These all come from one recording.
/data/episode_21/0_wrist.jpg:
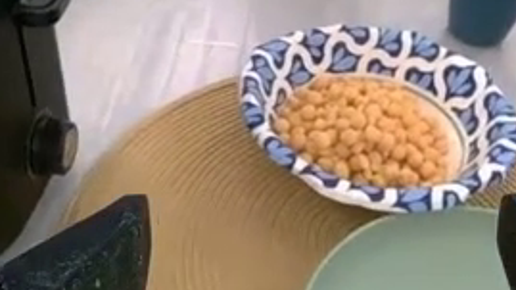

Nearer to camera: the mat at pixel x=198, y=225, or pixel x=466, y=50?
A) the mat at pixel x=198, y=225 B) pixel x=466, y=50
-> A
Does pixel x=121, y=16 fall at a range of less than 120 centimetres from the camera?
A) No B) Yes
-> B
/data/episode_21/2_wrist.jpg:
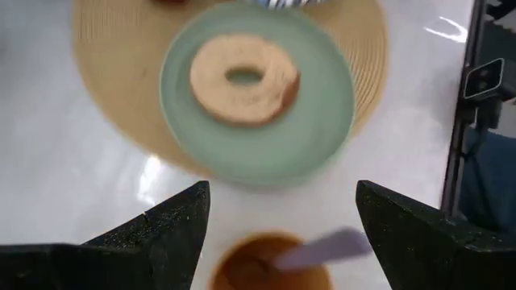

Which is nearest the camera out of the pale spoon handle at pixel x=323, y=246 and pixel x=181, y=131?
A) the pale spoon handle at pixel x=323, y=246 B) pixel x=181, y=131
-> A
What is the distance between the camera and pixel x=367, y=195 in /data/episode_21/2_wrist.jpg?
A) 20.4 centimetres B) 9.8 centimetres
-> B
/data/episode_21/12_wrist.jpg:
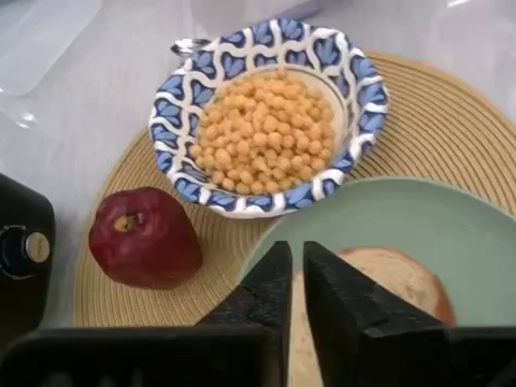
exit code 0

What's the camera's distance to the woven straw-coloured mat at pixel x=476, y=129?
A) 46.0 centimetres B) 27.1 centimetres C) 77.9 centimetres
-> B
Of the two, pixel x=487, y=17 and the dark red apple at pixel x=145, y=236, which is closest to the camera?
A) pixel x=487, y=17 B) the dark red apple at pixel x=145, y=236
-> B
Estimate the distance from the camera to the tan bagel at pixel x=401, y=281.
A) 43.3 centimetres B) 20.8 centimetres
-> B
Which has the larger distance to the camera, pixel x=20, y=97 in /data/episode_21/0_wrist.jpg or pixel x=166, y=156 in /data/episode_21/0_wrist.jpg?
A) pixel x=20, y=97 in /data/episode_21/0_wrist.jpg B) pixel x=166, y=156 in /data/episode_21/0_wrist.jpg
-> B
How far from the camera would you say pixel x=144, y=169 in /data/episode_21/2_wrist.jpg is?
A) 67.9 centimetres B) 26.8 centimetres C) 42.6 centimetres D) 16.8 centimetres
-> B
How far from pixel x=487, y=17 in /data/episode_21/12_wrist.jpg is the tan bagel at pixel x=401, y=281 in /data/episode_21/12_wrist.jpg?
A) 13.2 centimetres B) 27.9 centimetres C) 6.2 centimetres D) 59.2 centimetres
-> B
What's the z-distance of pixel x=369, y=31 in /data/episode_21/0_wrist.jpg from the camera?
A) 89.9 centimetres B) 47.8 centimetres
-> B
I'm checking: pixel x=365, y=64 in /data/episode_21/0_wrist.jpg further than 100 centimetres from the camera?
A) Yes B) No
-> B
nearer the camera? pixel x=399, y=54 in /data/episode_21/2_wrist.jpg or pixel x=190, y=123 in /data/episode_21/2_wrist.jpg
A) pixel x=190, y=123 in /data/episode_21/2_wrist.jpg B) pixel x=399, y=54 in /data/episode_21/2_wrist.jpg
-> A
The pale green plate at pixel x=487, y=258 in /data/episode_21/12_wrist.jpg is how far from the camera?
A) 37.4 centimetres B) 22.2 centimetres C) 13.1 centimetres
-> B
